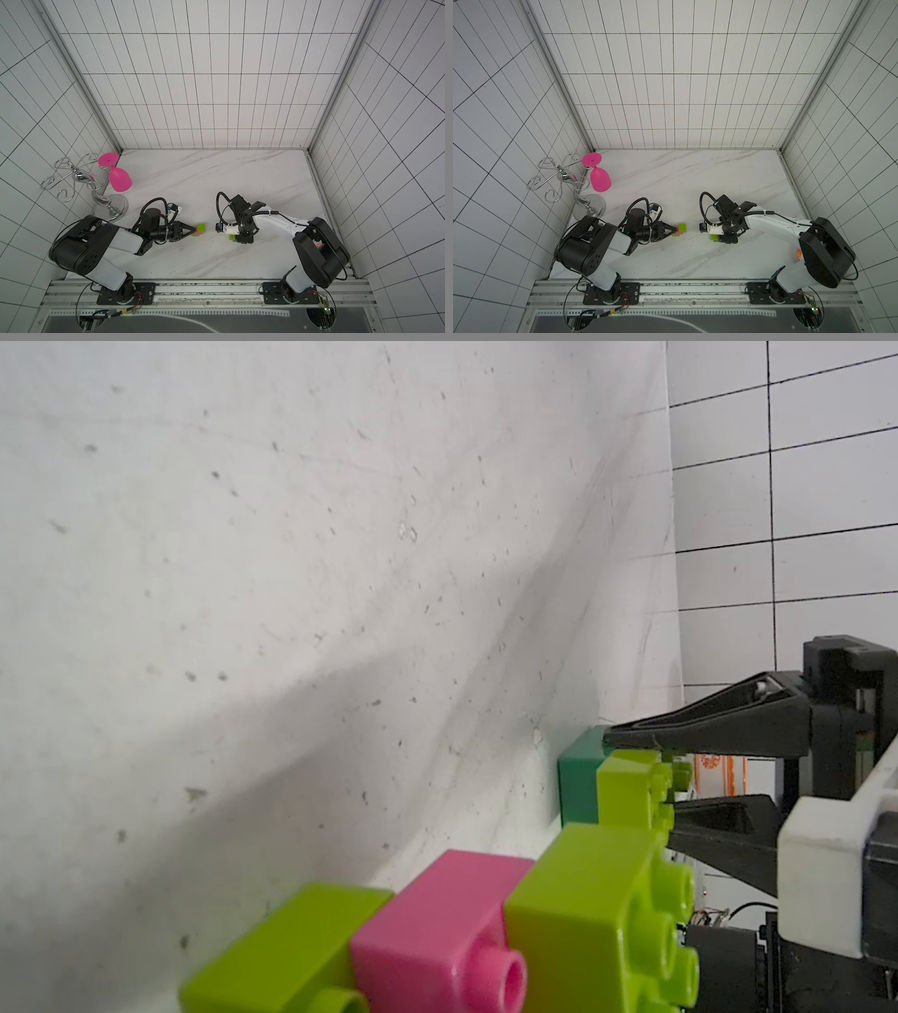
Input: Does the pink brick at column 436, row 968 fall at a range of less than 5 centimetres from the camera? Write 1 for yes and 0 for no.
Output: 0
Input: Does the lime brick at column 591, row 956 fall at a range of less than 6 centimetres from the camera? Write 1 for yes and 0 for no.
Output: 0
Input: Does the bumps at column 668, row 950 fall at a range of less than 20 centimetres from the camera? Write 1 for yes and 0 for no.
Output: 1
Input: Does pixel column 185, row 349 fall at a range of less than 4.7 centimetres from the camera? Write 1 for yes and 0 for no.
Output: 0
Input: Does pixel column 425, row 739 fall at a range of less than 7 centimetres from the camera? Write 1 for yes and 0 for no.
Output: 0
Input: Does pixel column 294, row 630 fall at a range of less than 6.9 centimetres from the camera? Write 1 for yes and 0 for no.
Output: 0
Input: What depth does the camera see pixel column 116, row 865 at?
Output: 8.2 centimetres.
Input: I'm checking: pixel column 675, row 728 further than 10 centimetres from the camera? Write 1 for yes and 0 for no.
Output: 1
